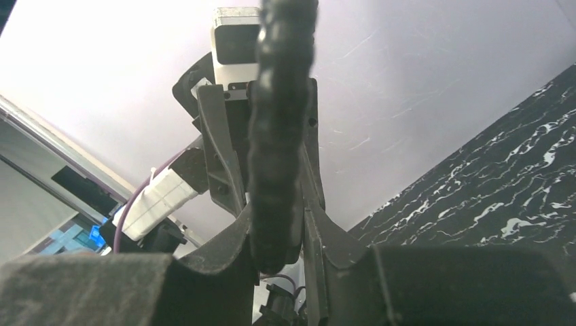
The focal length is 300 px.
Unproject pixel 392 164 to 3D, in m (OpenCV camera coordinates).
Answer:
(0.269, -0.005, 0.764)

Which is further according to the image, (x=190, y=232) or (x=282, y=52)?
(x=190, y=232)

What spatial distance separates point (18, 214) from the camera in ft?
8.036

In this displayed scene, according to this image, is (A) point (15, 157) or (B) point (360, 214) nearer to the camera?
(B) point (360, 214)

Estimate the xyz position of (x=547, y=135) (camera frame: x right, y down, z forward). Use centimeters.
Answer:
(45.2, -5.3, 50.9)

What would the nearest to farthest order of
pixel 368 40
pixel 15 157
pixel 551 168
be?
pixel 551 168 < pixel 368 40 < pixel 15 157

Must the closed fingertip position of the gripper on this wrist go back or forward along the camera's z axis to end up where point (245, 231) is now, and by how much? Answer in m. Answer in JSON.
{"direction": "back", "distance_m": 0.052}

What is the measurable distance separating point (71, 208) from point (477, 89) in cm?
328.8

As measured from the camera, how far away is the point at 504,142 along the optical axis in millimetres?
575

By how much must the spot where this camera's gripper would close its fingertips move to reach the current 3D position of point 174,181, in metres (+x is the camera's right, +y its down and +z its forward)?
(-0.150, 0.002, 0.243)

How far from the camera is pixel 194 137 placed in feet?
2.497

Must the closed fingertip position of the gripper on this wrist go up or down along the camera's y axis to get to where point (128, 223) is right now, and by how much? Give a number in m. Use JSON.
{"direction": "down", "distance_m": 0.071}

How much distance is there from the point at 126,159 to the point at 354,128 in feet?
2.027

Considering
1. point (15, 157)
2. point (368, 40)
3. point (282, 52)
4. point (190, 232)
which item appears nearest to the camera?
point (282, 52)

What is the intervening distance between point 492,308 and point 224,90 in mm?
260

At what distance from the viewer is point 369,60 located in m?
0.658

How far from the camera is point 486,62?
25.26 inches

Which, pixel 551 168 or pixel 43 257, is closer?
pixel 43 257

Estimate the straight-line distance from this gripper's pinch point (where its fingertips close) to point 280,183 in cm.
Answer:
6.2

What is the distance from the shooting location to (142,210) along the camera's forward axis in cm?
44.4

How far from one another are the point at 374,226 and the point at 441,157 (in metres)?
0.249

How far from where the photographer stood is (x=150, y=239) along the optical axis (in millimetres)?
500

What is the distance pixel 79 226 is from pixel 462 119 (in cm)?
316.2

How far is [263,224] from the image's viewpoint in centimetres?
9.4

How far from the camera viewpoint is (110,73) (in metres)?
0.705

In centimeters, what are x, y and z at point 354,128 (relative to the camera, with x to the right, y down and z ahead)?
(16.4, -9.2, 73.0)

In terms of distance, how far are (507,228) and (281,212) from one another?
500mm
